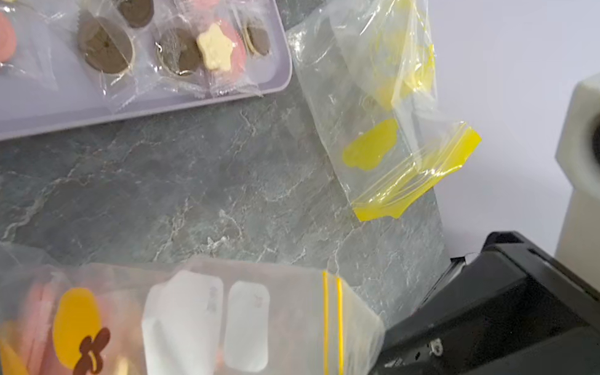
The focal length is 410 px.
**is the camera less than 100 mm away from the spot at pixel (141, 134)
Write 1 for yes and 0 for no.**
0

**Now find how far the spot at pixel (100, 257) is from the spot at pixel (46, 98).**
That's roughly 88 mm.

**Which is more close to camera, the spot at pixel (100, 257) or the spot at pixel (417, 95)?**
The closer one is the spot at pixel (100, 257).

